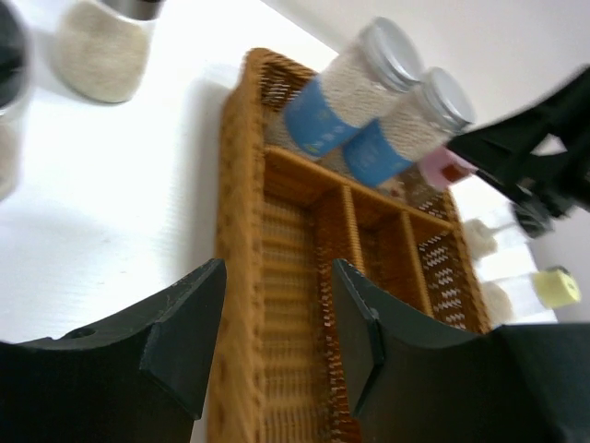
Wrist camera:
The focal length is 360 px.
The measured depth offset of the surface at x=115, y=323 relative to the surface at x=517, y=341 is 4.7 centimetres.
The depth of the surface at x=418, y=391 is 5.4 centimetres.
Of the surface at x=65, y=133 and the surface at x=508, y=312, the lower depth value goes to the surface at x=65, y=133.
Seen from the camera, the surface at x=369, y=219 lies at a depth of 37.9 centimetres.
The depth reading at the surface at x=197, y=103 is 33.9 centimetres.
